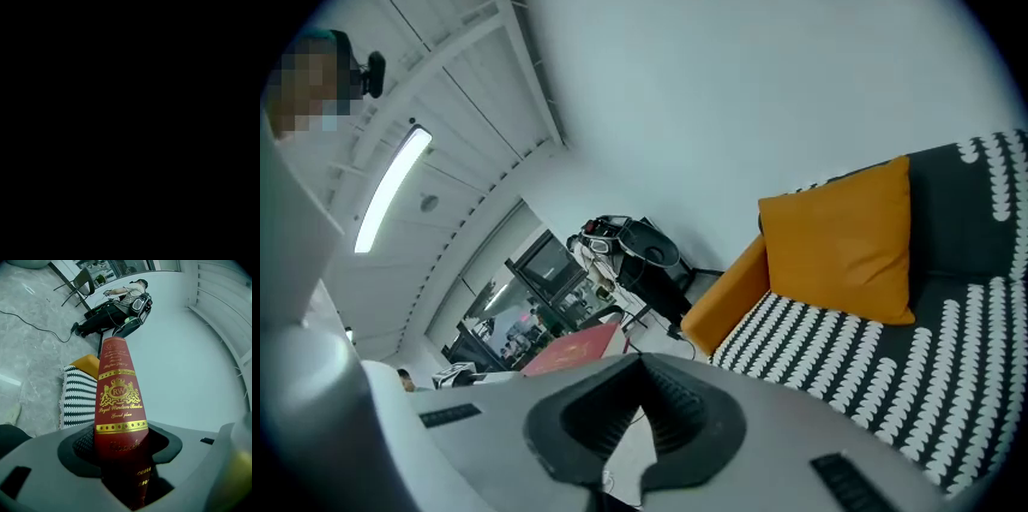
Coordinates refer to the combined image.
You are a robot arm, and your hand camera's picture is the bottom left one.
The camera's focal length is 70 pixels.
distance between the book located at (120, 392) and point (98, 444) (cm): 7.0
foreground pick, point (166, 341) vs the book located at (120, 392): book located at (120, 392)
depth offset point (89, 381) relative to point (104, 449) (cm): 60.3
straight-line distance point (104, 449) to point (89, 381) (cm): 69.9
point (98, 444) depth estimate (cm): 7.1
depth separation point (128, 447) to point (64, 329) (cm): 63.3
